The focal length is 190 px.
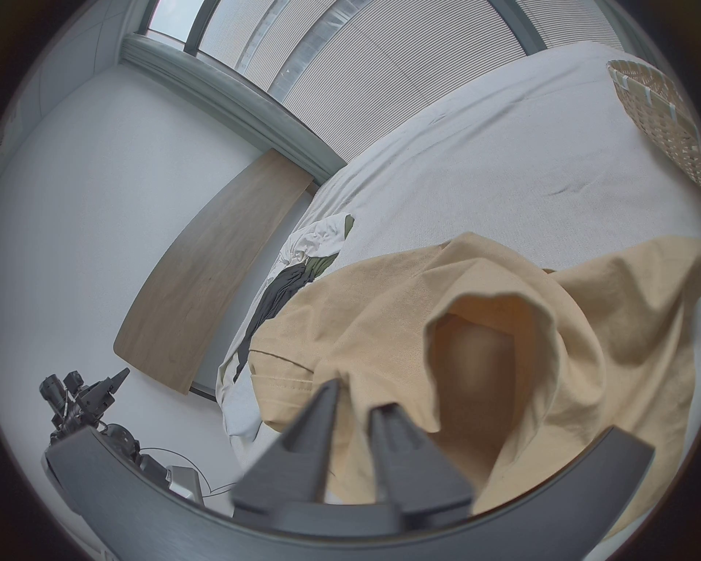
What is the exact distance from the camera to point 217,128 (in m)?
0.93

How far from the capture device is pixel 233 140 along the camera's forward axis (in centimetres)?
101.3

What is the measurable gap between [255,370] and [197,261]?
2.834 feet

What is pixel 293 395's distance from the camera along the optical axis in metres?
0.13

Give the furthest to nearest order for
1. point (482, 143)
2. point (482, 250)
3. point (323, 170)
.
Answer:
point (323, 170) → point (482, 143) → point (482, 250)

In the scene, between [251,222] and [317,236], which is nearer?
[317,236]

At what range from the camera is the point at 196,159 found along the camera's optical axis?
827 millimetres

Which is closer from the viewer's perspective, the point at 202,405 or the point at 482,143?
the point at 482,143

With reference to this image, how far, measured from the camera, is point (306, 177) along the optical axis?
1244 mm

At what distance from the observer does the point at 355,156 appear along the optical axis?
115.3cm

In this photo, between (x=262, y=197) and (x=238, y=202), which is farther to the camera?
(x=262, y=197)

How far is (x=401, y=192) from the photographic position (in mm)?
356

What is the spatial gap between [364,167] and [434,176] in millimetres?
508

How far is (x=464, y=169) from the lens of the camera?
0.24 meters

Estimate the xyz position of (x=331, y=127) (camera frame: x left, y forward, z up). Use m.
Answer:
(0.118, 1.026, 1.002)

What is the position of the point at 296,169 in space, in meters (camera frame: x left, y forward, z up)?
(0.376, 1.207, 0.795)

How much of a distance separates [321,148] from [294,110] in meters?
0.35

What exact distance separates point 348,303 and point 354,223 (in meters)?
0.30

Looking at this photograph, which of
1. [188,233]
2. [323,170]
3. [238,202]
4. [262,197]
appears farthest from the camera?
[323,170]

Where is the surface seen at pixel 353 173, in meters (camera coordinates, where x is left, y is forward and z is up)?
(-0.019, 0.772, 0.475)

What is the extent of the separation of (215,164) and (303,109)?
0.67 metres

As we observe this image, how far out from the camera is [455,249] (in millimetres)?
115
